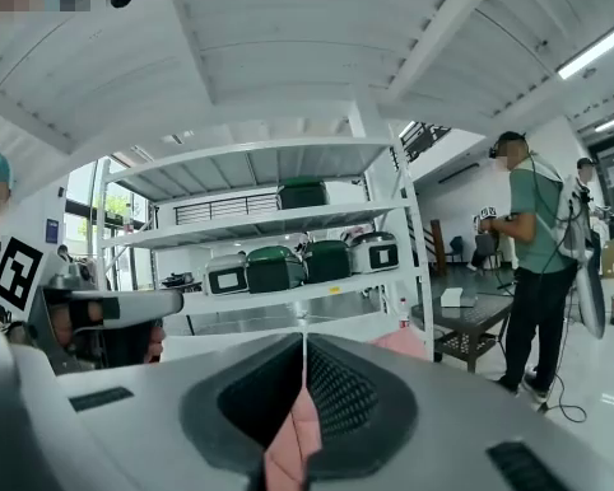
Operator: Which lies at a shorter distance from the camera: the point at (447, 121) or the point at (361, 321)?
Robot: The point at (361, 321)
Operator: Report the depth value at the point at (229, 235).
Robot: 1.39 m
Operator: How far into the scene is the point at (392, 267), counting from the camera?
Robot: 1.18 m
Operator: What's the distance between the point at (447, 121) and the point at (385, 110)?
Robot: 0.95 m
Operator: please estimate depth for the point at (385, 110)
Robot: 1.70 m
